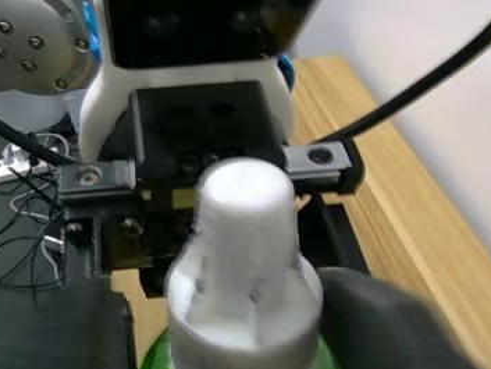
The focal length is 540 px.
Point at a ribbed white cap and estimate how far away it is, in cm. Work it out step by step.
Position in the image: (244, 293)
Opposite edges: (167, 287), (320, 287)
Apparent size = 320 − 167 = 153 px
True size ≈ 2.4 cm
Depth = focal length × true size / apparent size = 540 × 2.4 / 153 = 8.5 cm
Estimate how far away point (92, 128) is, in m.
0.153
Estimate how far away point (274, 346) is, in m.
0.082
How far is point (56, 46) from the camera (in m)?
0.212
